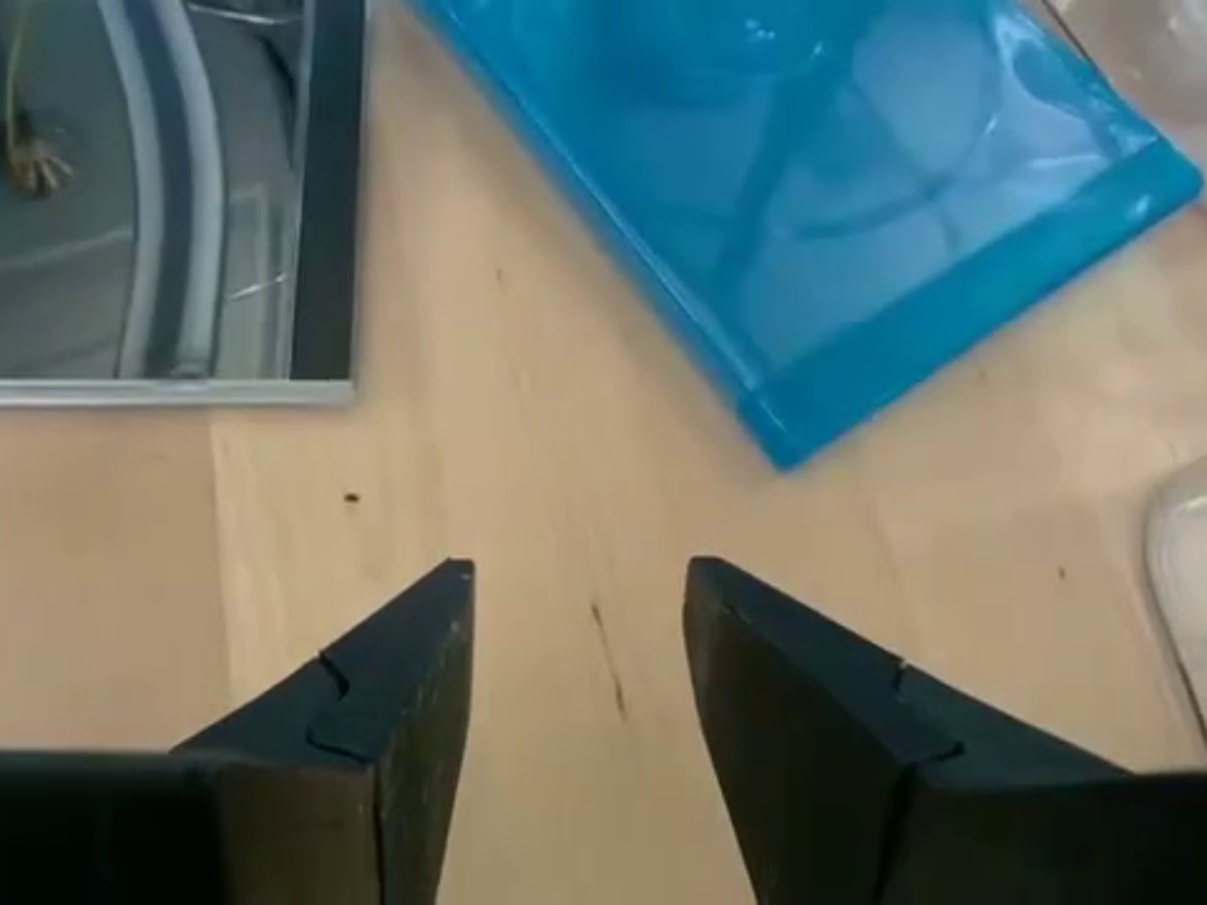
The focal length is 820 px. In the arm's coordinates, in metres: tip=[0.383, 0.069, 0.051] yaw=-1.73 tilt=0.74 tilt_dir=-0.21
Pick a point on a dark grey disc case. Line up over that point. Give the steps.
Dark grey disc case: at (13, 204)
Going straight down, the gripper lands at: (537, 668)
Gap right in the image ≈ -0.123 m
Gap up in the image ≈ 0.107 m
Image right, in the arm's axes = (cos(yaw), sin(yaw)) = (cos(-1.73), sin(-1.73)) = (-0.159, -0.987)
Image up, in the arm's axes = (-sin(yaw), cos(yaw)) = (0.987, -0.159)
Move = gap right * image right + gap up * image up = -0.123 * (-0.159, -0.987) + 0.107 * (0.987, -0.159) = (0.125, 0.104) m
Target = tip + move = (0.383, 0.069) + (0.125, 0.104) = (0.508, 0.173) m
Distance to move = sqrt(0.125^2 + 0.104^2) = 0.163 m
Lined up to begin with (within 0.02 m)? 0.163 >= 0.02, so no
